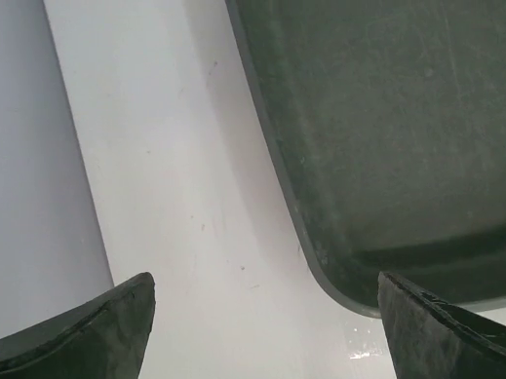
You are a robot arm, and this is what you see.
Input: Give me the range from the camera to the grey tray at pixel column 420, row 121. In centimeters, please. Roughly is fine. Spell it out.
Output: Thirty-one centimetres.
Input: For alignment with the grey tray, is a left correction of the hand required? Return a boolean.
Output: False
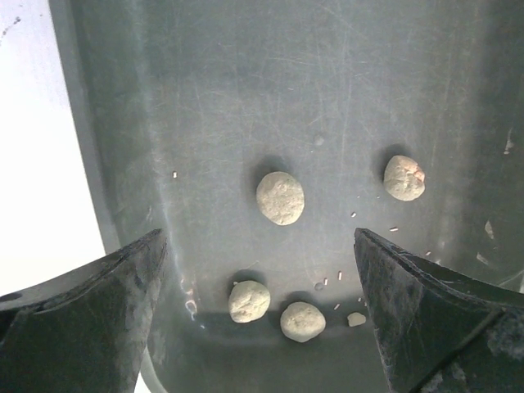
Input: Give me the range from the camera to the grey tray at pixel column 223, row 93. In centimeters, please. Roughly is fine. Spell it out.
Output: Twenty centimetres.
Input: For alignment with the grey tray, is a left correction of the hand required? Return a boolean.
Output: True
